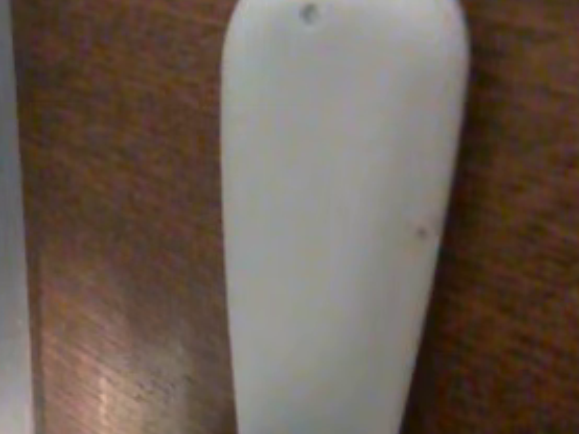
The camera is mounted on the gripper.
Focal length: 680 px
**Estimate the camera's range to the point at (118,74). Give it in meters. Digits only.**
0.08

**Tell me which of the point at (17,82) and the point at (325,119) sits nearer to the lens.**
point at (325,119)

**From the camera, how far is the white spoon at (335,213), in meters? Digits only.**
0.07

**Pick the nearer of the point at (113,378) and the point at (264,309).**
point at (264,309)

